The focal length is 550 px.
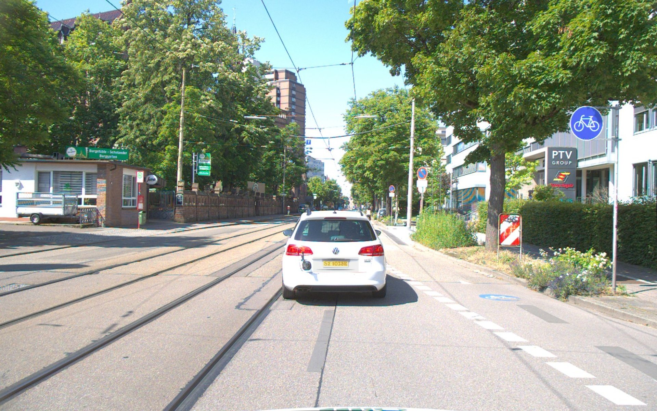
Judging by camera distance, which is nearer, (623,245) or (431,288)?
(431,288)

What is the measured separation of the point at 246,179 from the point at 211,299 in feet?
216

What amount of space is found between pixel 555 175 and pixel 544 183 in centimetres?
332

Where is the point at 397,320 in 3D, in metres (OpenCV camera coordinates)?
(0.89, 1.56, 7.67)

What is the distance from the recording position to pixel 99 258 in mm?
15388

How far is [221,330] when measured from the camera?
6910 mm

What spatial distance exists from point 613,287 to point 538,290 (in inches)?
53.7

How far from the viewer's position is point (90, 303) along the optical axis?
28.0ft

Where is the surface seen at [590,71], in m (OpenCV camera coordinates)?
(4.73, -2.31, 10.20)

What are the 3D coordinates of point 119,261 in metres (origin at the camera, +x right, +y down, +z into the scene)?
(-5.78, 1.51, 14.91)

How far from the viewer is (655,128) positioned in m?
28.7

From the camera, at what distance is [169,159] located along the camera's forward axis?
146ft

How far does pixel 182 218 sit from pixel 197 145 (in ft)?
30.0

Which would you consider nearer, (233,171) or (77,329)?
(77,329)

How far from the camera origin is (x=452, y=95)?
15.6 m

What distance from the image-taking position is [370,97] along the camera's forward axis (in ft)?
191

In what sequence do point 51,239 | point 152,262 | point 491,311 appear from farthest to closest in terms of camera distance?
point 51,239 → point 152,262 → point 491,311

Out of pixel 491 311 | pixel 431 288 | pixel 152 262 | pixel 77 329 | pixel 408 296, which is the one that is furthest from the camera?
pixel 152 262

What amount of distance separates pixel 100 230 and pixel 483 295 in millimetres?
23545

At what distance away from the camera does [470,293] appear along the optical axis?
34.4 feet

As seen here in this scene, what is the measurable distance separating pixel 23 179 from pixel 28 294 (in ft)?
79.1

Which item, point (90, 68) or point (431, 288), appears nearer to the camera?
point (431, 288)

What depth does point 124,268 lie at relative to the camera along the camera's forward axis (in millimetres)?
13191
